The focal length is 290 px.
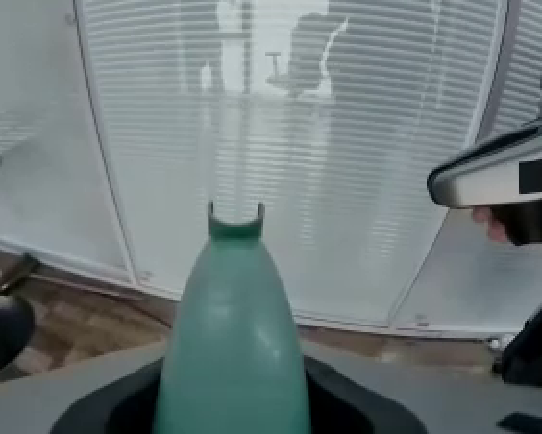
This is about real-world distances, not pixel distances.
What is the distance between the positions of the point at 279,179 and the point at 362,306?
636 millimetres

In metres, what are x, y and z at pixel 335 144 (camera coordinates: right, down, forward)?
(0.175, -0.191, 0.766)

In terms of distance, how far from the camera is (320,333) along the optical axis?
1.15m

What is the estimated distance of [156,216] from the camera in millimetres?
976

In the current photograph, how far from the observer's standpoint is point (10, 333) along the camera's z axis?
2.880ft

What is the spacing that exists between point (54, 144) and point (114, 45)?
0.44m

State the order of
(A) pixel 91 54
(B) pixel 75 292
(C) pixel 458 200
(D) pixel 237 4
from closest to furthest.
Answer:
(C) pixel 458 200
(D) pixel 237 4
(A) pixel 91 54
(B) pixel 75 292

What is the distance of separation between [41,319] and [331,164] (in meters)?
1.30

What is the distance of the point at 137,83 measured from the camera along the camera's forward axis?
706 mm

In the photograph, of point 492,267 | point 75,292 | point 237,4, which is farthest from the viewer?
point 75,292

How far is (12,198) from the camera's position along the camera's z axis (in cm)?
101.6

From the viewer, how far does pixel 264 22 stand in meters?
0.60

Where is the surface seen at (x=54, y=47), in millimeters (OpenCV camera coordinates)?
(-622, -498, 624)

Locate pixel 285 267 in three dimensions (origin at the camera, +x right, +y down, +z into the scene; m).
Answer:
(0.053, 0.183, 1.045)

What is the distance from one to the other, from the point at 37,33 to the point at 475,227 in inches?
58.55

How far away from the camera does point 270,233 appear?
0.96m

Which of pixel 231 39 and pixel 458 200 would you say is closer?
pixel 458 200

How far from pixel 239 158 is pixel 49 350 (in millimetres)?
1043

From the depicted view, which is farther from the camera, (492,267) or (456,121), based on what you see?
(492,267)

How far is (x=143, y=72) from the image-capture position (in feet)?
2.25

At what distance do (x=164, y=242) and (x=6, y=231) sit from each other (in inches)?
38.99

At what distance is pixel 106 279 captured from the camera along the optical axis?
119.7 cm

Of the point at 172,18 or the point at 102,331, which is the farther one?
the point at 102,331
